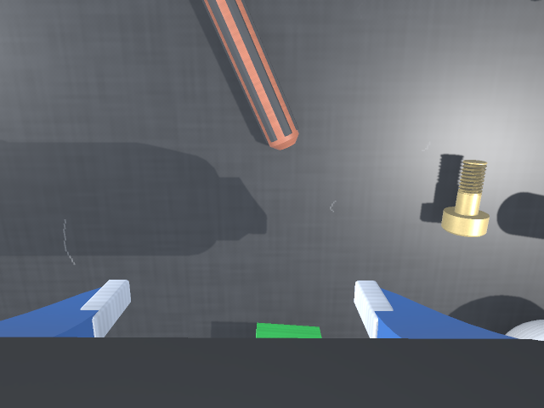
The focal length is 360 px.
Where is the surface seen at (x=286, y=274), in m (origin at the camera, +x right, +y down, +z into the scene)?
(0.007, 0.037, 0.184)

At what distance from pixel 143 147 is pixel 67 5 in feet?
0.209

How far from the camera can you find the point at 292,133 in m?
0.151

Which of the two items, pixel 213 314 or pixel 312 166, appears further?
pixel 213 314

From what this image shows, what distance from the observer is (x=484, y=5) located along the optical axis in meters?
0.149

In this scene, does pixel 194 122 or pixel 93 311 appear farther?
pixel 194 122

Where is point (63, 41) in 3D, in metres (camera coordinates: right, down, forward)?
(-0.088, -0.069, 0.151)

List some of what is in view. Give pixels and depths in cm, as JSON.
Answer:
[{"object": "bolt", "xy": [467, 203], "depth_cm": 16.0}]

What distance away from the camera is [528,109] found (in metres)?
0.162

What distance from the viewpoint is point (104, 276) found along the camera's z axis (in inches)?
7.21

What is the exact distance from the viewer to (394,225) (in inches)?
6.97

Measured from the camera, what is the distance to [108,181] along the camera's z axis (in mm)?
169

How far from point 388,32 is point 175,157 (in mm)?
108

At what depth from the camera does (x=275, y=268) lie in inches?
7.21

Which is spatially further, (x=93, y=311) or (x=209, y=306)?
(x=209, y=306)

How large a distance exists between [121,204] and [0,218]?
2.36 inches

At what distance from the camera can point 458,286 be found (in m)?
0.187

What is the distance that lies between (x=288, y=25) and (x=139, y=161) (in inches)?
3.54
